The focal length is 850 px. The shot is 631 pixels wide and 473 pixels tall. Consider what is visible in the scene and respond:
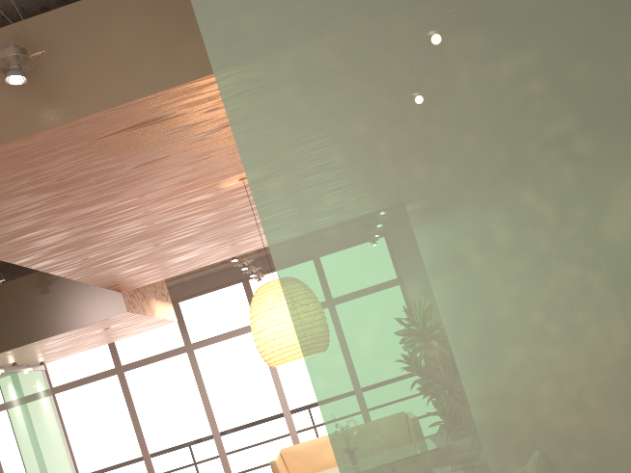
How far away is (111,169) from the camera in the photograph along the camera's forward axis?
12.4 feet

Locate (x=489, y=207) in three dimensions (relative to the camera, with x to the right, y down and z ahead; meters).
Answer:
(0.39, -0.06, 1.93)

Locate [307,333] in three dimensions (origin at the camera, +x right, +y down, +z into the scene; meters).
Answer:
(-0.02, 0.22, 1.90)

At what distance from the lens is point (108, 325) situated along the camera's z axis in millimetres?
7722

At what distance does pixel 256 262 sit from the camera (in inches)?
460

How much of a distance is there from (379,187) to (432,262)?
206 millimetres

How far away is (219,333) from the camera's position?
38.1 ft

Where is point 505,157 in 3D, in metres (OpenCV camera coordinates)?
(0.42, -0.17, 1.94)

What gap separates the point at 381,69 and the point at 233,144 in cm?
210

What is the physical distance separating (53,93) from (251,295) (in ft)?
28.4

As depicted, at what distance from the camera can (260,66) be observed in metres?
1.99

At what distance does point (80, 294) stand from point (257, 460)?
4.95 metres

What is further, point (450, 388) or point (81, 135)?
point (81, 135)

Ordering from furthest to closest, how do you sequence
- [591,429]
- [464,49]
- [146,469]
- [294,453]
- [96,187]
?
[146,469], [294,453], [96,187], [464,49], [591,429]

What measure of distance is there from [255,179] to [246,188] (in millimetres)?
3020

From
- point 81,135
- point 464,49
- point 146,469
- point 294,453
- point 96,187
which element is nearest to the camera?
point 464,49

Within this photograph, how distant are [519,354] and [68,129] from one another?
1.96m

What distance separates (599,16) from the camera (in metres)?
1.97

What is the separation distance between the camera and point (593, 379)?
1865 millimetres

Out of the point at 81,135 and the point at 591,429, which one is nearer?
the point at 591,429

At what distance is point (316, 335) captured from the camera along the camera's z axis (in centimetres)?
190

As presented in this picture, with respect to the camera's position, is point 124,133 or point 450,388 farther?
point 124,133

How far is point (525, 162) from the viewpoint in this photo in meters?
1.94
